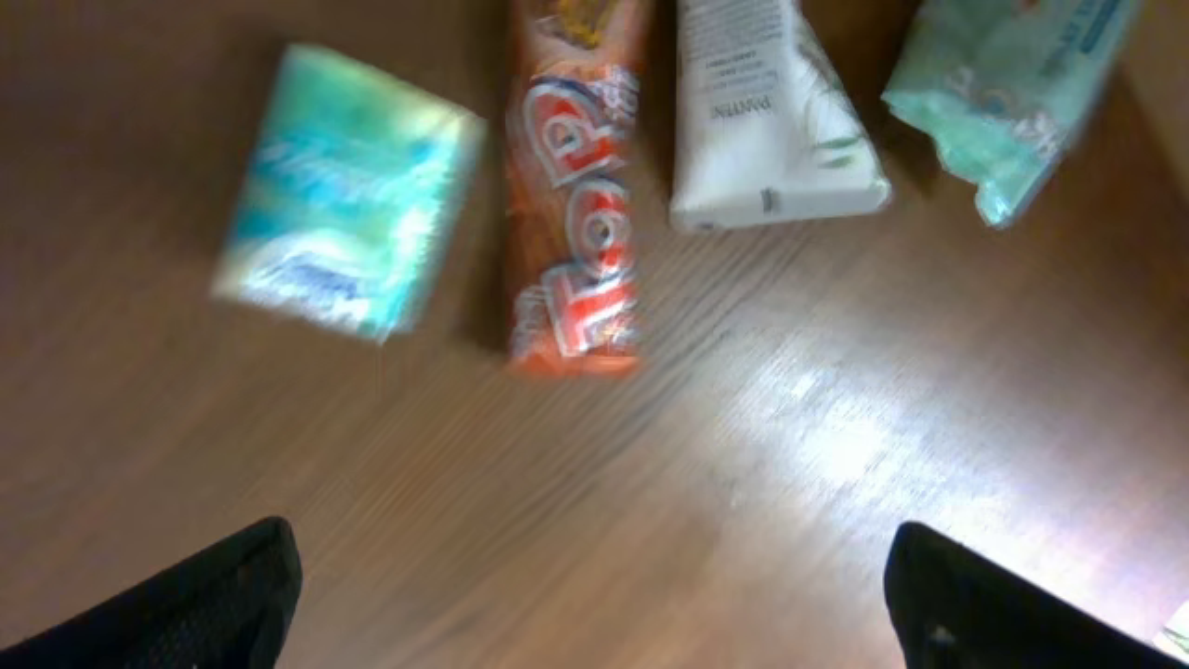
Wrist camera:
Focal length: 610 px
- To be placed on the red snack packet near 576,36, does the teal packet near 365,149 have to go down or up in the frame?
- Up
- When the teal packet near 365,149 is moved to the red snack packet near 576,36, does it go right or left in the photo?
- Right
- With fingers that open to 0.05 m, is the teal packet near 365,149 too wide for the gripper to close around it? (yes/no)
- Yes
